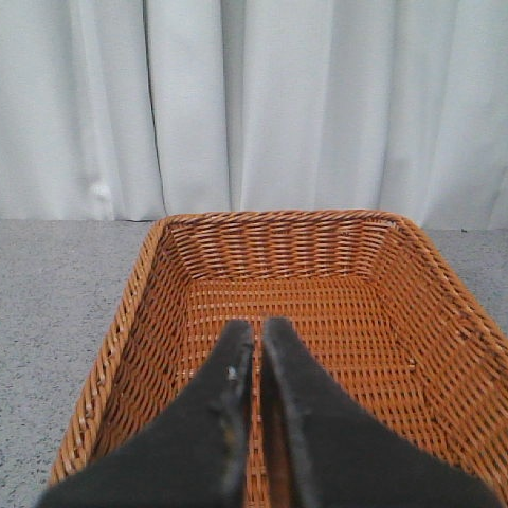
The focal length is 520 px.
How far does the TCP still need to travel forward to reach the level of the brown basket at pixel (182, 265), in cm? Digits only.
34.3
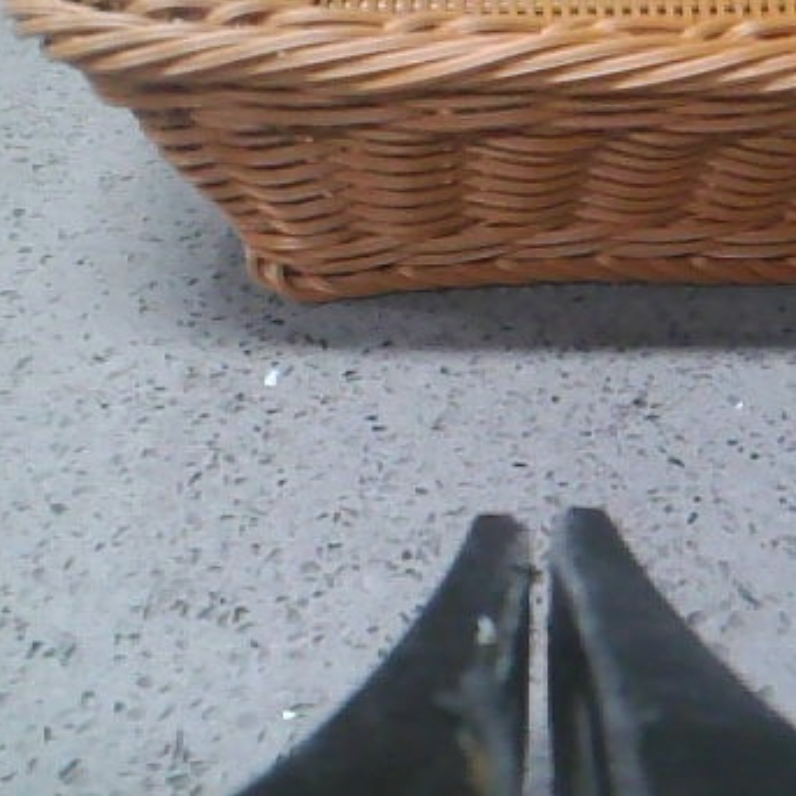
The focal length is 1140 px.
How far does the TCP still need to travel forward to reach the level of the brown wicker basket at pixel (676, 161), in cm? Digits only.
10.3
